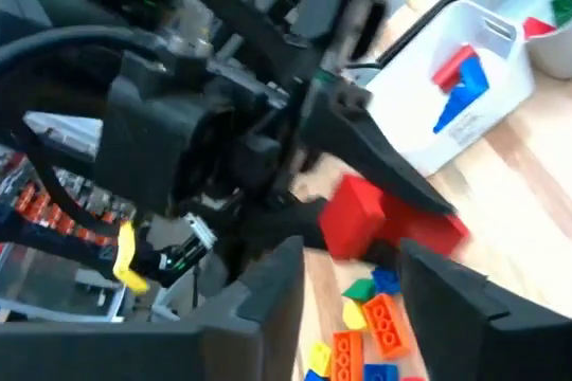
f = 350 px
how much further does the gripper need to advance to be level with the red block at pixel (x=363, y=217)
39 mm
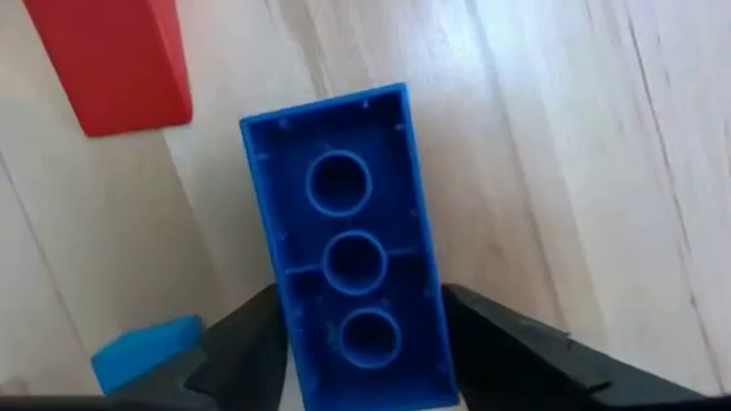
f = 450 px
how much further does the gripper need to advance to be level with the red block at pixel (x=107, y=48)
10 mm
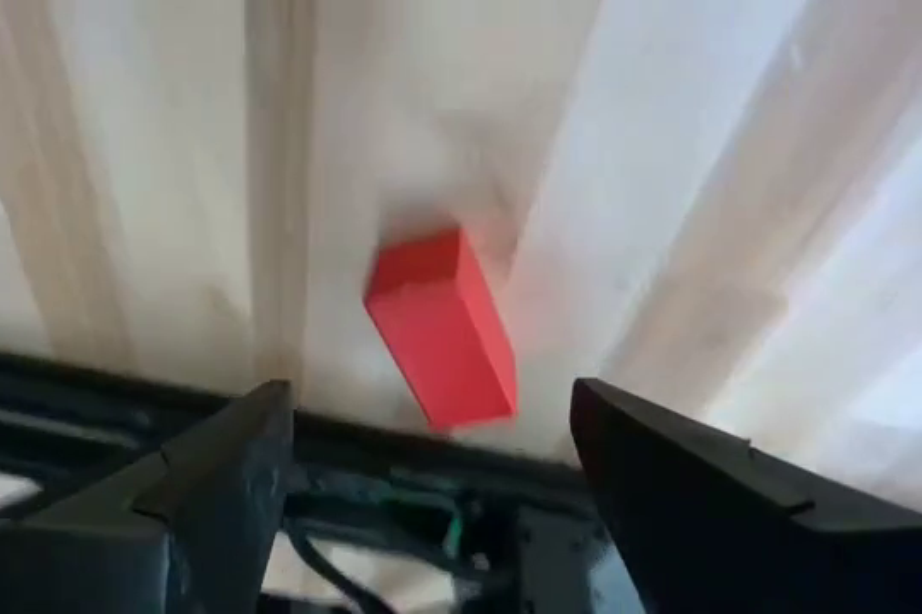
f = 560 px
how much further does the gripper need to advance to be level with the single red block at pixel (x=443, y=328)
54 mm
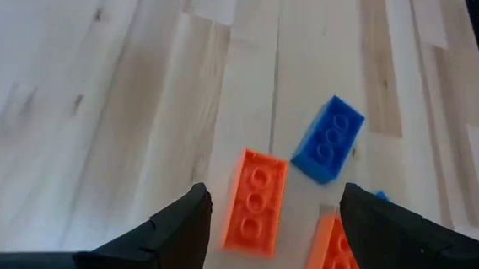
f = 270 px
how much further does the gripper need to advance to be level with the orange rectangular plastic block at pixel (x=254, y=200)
57 mm
